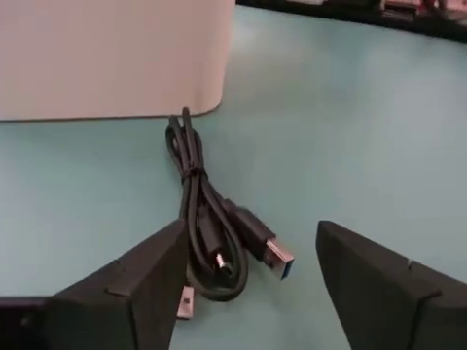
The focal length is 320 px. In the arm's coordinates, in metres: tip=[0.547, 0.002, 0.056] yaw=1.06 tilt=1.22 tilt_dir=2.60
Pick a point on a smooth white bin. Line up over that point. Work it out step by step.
Smooth white bin: at (77, 58)
Going straight down, the gripper lands at: (244, 281)
Error right in the image ≈ -0.097 m
Error up in the image ≈ 0.110 m
Image right, in the arm's axes = (cos(yaw), sin(yaw)) = (cos(1.06), sin(1.06)) = (0.489, 0.872)
Image up, in the arm's axes = (-sin(yaw), cos(yaw)) = (-0.872, 0.489)
Move = error right · image right + error up · image up = -0.097 · (0.489, 0.872) + 0.110 · (-0.872, 0.489) = (-0.143, -0.031) m
Target = tip + move = (0.547, 0.002) + (-0.143, -0.031) = (0.404, -0.029) m
Distance to move = √((-0.143)² + (-0.031)²) = 0.146 m
Lined up already (within 0.02 m)? 0.146 ≥ 0.02, so no
